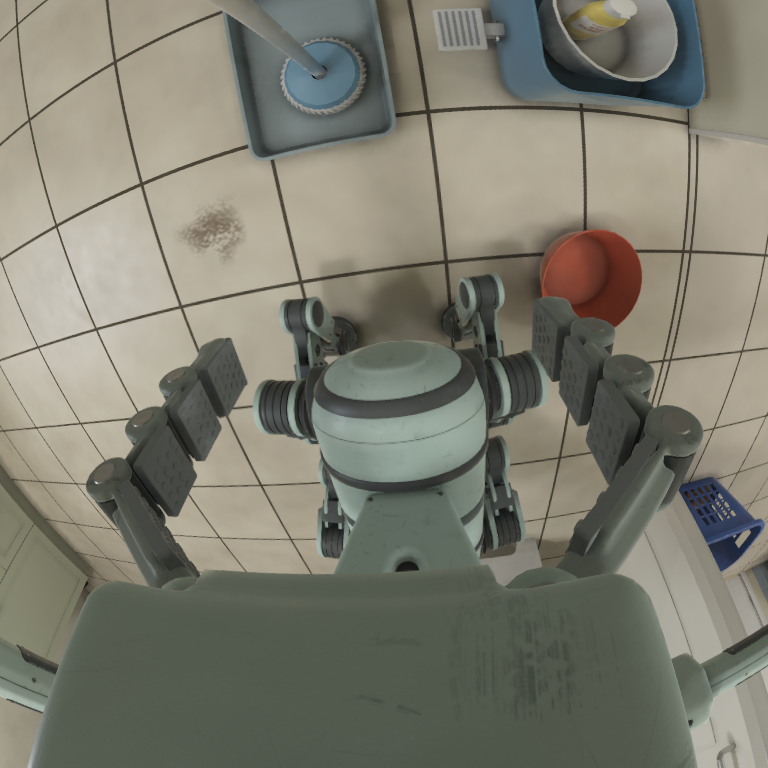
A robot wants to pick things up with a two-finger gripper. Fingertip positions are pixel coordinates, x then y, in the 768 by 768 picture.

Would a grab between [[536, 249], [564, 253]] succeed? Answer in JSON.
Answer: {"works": true}

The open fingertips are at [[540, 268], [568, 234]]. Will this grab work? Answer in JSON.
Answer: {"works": true}

